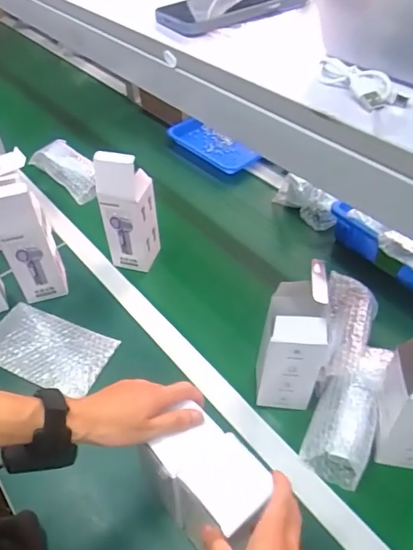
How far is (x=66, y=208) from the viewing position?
1.137 m

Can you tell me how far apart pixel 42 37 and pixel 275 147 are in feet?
5.356

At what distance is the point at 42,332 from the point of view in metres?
0.779

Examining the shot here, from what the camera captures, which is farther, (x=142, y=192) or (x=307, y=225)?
(x=307, y=225)

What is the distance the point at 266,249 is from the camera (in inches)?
37.03

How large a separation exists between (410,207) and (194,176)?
2.801 ft

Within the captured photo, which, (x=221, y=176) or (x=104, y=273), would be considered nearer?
(x=104, y=273)

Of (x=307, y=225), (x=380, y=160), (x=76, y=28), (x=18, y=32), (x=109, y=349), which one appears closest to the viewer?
(x=380, y=160)

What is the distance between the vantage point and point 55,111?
1.401 meters

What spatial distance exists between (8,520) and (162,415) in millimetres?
206

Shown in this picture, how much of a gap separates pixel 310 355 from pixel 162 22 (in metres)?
0.408

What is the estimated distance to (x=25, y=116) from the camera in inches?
58.78

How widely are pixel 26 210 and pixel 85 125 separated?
29.28 inches

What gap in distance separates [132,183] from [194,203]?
29.5 centimetres

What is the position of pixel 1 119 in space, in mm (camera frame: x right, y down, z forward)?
(-683, -518, 1533)

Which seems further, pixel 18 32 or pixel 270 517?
pixel 18 32

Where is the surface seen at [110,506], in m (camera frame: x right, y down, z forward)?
(-0.133, 0.322, 0.649)

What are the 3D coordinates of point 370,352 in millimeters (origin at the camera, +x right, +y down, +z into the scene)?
(229, 109, 683)

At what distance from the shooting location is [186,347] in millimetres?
758

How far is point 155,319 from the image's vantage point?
0.801 meters

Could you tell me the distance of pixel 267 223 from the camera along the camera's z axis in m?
0.998

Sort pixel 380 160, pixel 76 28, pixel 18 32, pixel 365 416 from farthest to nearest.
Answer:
pixel 18 32 → pixel 365 416 → pixel 76 28 → pixel 380 160

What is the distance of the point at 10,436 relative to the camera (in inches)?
15.91
